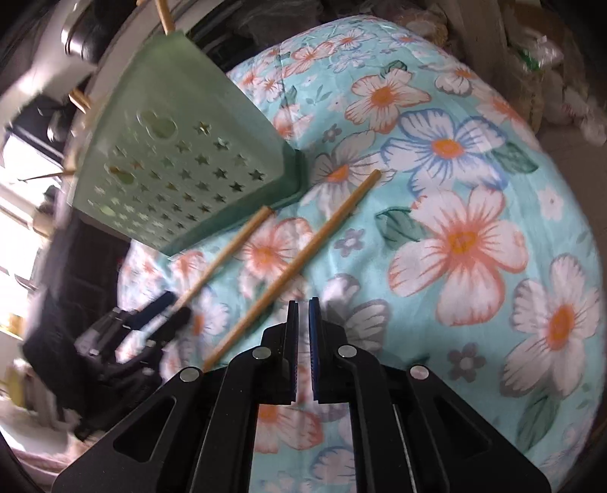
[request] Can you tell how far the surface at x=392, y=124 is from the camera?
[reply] 12.5 cm
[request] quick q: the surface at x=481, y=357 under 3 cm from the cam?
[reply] no
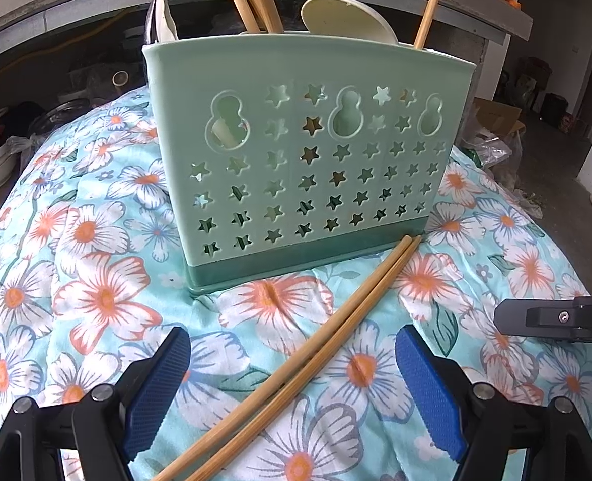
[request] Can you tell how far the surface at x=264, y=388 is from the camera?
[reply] 13.7 cm
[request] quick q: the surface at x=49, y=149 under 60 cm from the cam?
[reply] yes
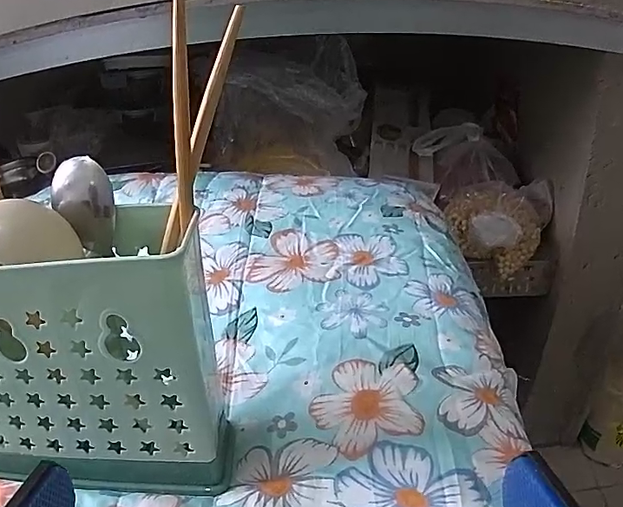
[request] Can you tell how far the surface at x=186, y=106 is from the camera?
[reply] 22.9 cm
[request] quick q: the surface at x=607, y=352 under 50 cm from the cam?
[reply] no
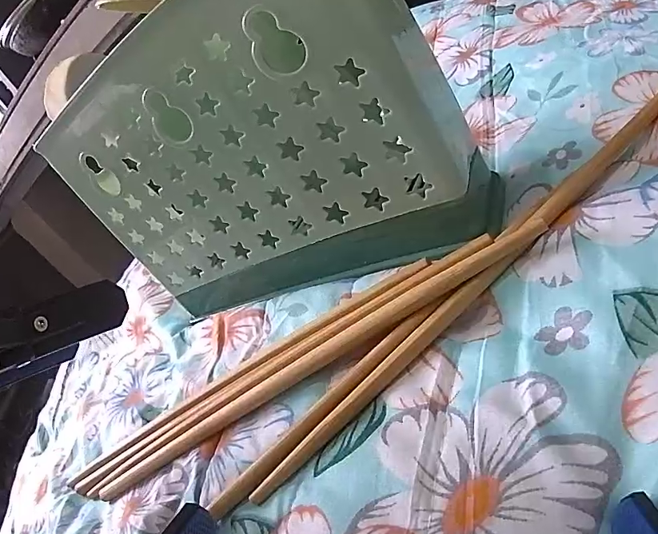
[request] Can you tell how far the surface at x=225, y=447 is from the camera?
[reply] 18.3 cm
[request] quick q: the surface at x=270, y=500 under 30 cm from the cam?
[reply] yes
